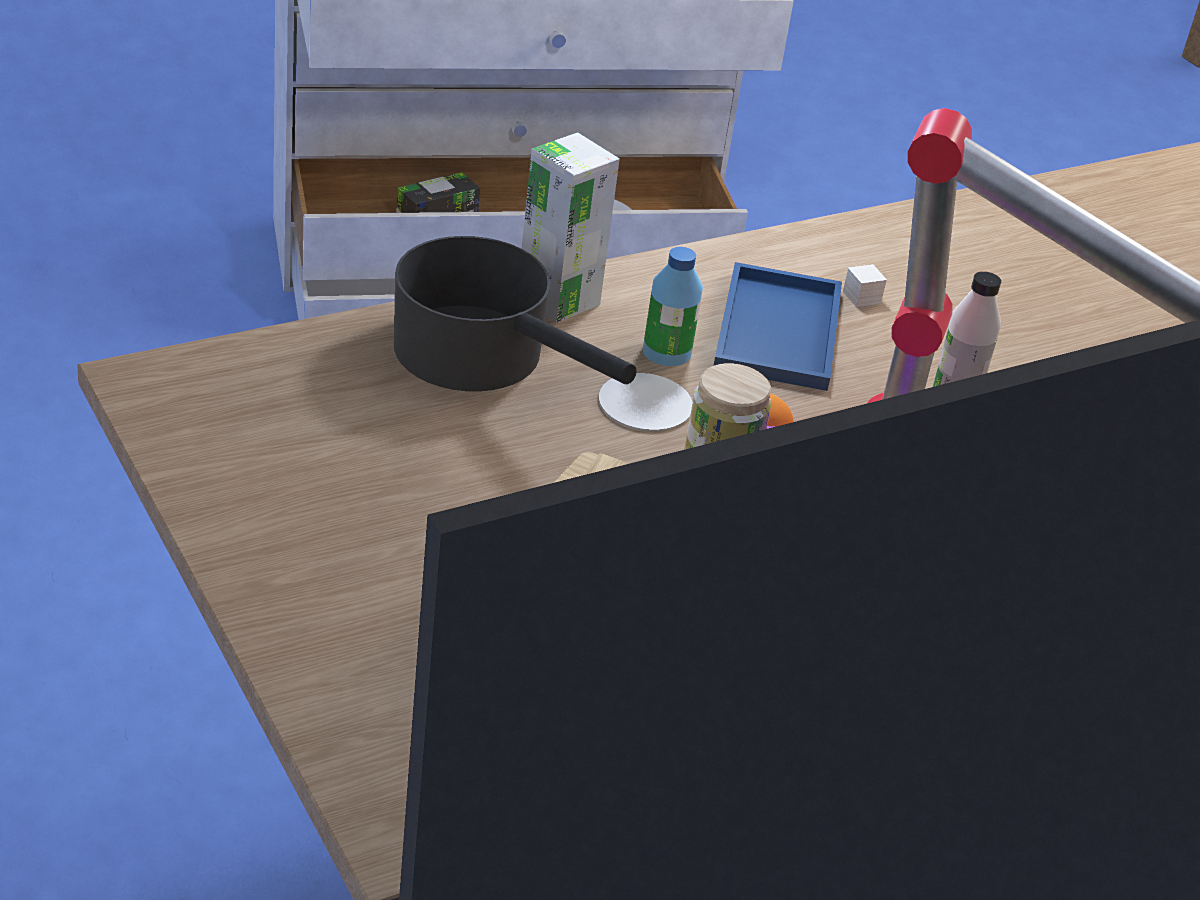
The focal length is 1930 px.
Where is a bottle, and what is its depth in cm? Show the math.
Location: (971, 332)
Opposite edges: (949, 326), (996, 339)
Span in pixels = √((996 - 949)² + (339 - 326)²) = 49 px
Real span ≈ 5.3 cm
Distance = focal length · real span / span in pixels = 1930 · 5.3 / 49 = 208.8 cm
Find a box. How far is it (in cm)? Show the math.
Location: (570, 220)
Opposite edges: (524, 222), (609, 233)
Span in pixels = √((609 - 524)² + (233 - 222)²) = 86 px
Real span ≈ 9.8 cm
Distance = focal length · real span / span in pixels = 1930 · 9.8 / 86 = 219.9 cm
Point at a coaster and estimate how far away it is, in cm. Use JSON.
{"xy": [646, 403], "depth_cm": 211.4}
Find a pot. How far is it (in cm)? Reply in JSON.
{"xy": [480, 293], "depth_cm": 221.6}
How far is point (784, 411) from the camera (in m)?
2.03
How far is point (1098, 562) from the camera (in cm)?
159.9
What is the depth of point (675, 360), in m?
2.18
